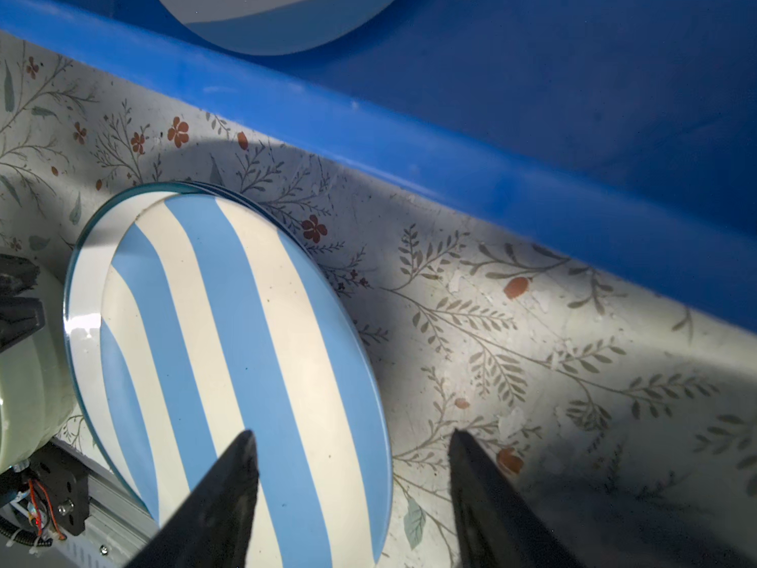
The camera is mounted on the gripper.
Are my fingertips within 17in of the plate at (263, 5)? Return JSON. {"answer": true}
